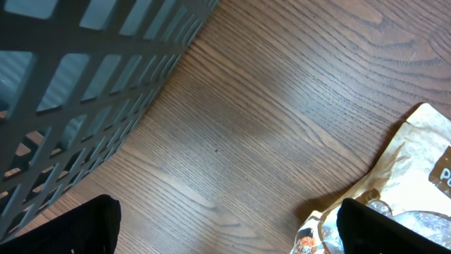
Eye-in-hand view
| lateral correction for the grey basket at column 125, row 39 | Left. |
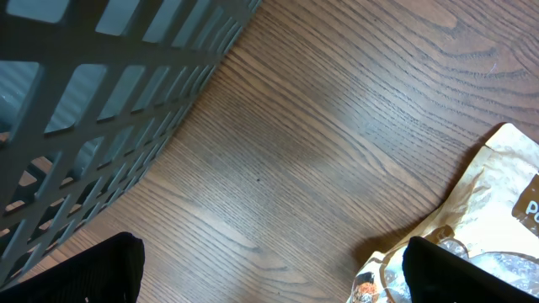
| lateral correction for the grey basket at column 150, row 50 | Left. |
